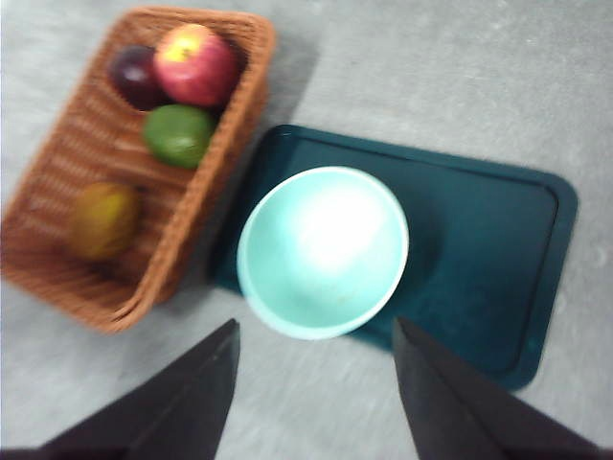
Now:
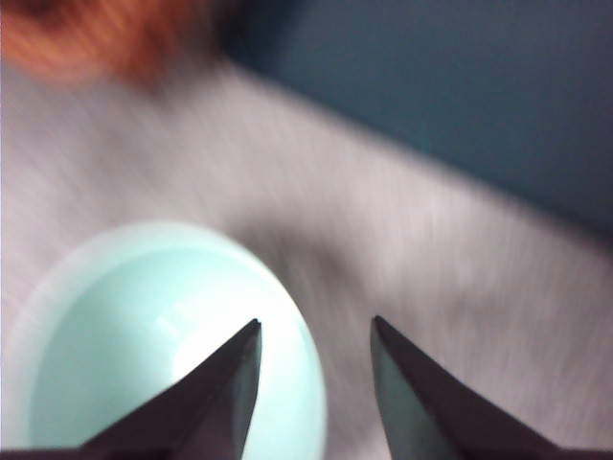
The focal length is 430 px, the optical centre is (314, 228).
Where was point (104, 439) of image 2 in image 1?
on the gripper
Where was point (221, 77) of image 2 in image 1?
[213, 291]
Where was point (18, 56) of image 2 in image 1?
[95, 320]
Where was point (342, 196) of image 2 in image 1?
[294, 363]
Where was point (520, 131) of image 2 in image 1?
[390, 310]
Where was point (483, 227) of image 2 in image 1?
[378, 374]
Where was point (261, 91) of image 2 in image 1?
[238, 298]
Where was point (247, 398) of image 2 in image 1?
on the gripper
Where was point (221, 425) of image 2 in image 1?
on the gripper
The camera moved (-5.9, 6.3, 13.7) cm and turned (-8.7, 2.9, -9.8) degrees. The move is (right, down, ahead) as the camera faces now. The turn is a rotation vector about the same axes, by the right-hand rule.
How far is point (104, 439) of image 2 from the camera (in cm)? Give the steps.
In image 1: it moves with the camera, so can't triangulate
Estimated depth ≈ 6.9 cm
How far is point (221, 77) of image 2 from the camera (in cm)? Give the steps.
In image 1: (213, 291)
Lens distortion: small
Without the rotation = (213, 291) rotated by (8.7, -2.9, 9.8) degrees = (187, 206)
Shift in y = 206 - 77 = 129 px
Pixels from centre = 206 - 228 = -22 px
Depth = (focal length × move down - pixels from centre × move ahead) / shift = (430 × 6.3 - (-22) × 13.7) / 129 = (2709 - (-301.4)) / 129 = 3010.4 / 129 = 23.3 cm
